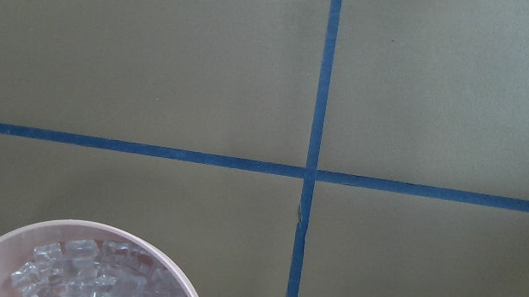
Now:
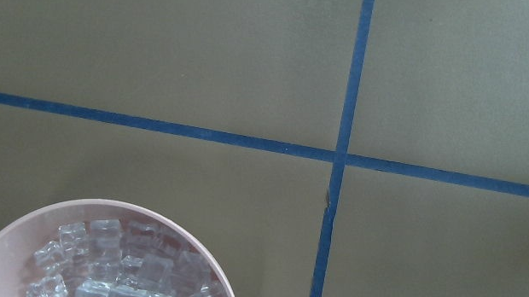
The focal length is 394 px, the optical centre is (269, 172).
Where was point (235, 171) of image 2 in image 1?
[209, 190]
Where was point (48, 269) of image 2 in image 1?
[24, 289]
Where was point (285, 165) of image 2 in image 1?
[257, 182]
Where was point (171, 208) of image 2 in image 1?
[147, 227]
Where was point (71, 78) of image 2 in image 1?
[50, 104]
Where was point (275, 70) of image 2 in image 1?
[245, 91]
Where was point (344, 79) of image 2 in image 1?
[312, 99]
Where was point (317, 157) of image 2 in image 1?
[288, 174]
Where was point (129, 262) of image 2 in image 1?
[103, 281]
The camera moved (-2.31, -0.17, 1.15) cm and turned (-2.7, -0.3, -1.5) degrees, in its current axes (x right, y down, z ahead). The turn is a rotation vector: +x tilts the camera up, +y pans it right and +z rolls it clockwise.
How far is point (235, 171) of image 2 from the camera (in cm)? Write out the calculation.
In image 1: (209, 190)
Lens distortion: small
With the camera's turn undone = (209, 190) rotated by (2.7, 0.3, 1.5) degrees = (211, 170)
Shift in x = 211 − 235 = -24 px
Pixels from centre = 211 − 269 = -58 px
Depth = (focal length × move right − pixels from centre × move ahead) / shift = (394 × (-2.31) − (-58) × 1.15) / (-24) = (-910.14 − (-66.7)) / (-24) = -843.44 / (-24) = 35.1 cm
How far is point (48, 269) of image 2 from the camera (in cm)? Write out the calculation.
In image 1: (24, 289)
Lens distortion: small
With the camera's turn undone = (24, 289) rotated by (2.7, 0.3, 1.5) degrees = (27, 262)
Shift in x = 27 − 48 = -21 px
Pixels from centre = 27 − 269 = -242 px
Depth = (focal length × move right − pixels from centre × move ahead) / shift = (394 × (-2.31) − (-242) × 1.15) / (-21) = (-910.14 − (-278.3)) / (-21) = -631.84 / (-21) = 30.1 cm
